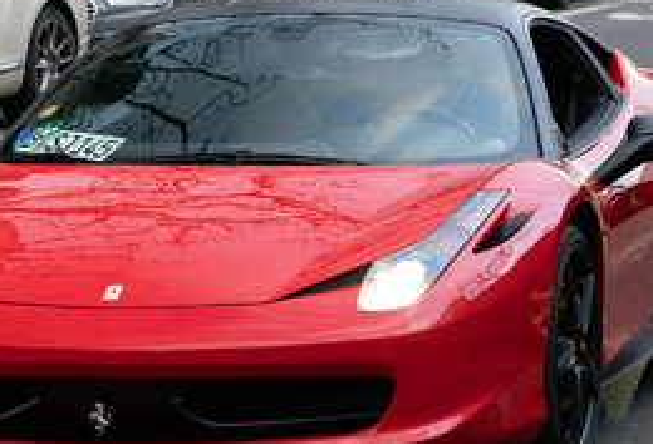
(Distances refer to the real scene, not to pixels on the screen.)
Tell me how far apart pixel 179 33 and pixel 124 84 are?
29cm

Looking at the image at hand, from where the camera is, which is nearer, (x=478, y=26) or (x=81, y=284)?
(x=81, y=284)

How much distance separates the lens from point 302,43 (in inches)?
291

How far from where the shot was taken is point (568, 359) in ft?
21.8

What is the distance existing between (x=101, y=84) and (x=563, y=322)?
1525mm

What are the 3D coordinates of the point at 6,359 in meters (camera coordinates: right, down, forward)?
(-0.72, 0.31, 6.06)

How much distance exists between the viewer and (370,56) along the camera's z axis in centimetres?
731

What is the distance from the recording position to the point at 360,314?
6.09m

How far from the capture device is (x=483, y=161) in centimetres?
689

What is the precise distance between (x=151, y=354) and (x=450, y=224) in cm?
83

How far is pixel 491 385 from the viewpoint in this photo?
20.4ft

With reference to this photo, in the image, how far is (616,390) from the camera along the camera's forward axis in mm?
8097

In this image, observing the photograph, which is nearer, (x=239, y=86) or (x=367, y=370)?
(x=367, y=370)

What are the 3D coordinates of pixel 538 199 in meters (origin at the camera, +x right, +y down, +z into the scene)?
(0.52, -0.06, 6.62)

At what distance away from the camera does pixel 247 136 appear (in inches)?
277

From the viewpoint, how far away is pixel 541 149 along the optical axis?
277 inches

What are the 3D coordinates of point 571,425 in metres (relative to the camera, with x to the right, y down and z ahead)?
(0.61, 0.50, 6.70)

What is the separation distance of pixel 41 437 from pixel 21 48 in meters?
10.7

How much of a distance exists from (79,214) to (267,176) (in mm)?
503

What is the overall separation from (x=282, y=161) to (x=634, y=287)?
115cm
